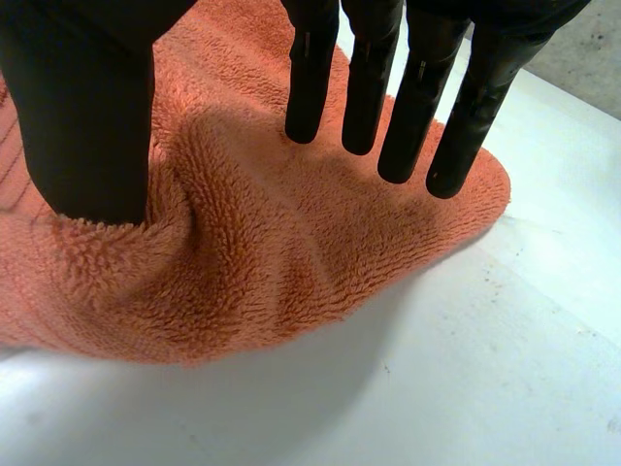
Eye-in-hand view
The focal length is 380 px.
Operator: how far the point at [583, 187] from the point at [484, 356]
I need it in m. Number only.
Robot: 0.235
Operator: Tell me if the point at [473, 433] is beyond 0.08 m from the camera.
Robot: Yes
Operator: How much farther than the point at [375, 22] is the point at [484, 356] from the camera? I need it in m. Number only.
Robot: 0.033
